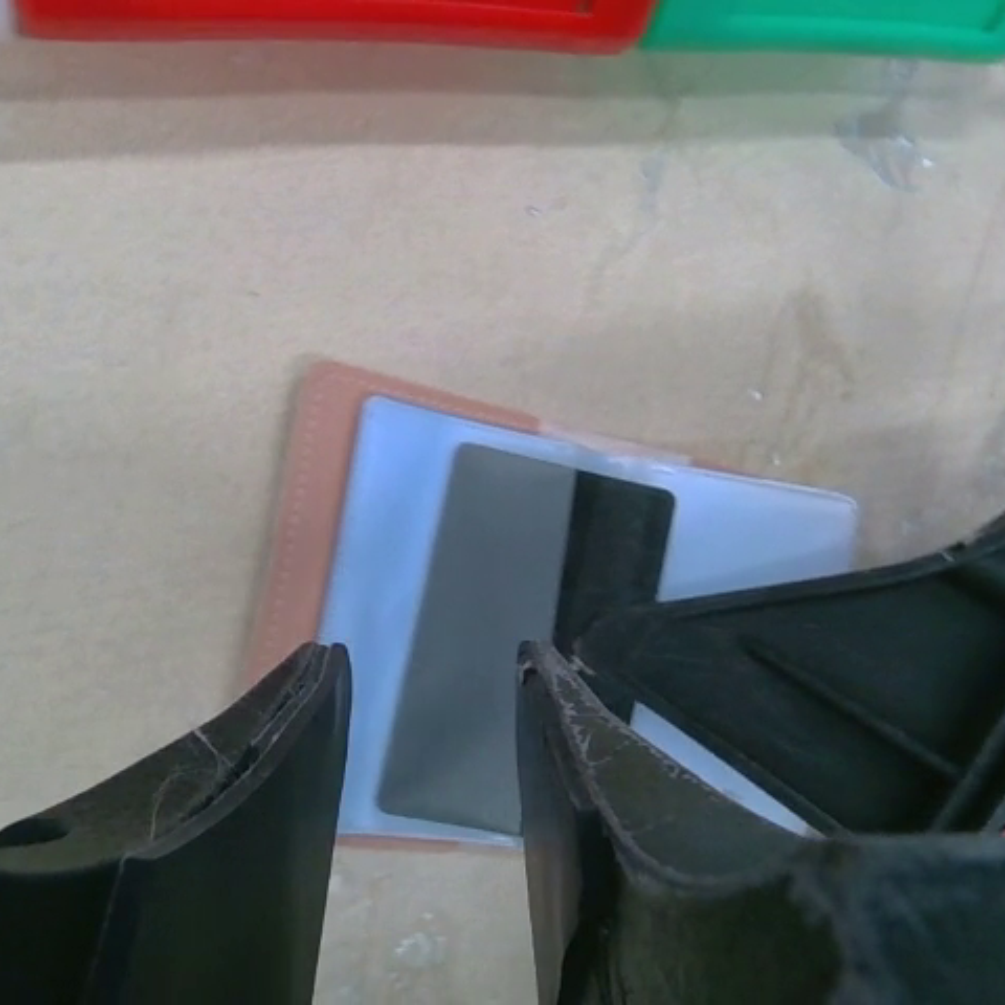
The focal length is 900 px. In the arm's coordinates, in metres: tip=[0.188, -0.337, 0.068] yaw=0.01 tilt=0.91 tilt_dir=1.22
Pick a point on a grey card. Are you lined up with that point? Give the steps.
Grey card: pixel (490, 597)
Going straight down, the gripper lands at: (333, 622)
Offset right in the image ≈ 0.039 m
Offset up in the image ≈ 0.005 m
Image right, in the arm's axes = (cos(yaw), sin(yaw)) = (cos(0.01), sin(0.01)) = (1.000, 0.010)
Image up, in the arm's axes = (-sin(yaw), cos(yaw)) = (-0.010, 1.000)
Move = offset right × image right + offset up × image up = 0.039 × (1.000, 0.010) + 0.005 × (-0.010, 1.000) = (0.039, 0.005) m
Target = tip + move = (0.188, -0.337) + (0.039, 0.005) = (0.227, -0.332) m
Length of the move = √(0.039² + 0.005²) = 0.039 m
Lined up (within 0.02 m)? 0.039 ≥ 0.02, so no
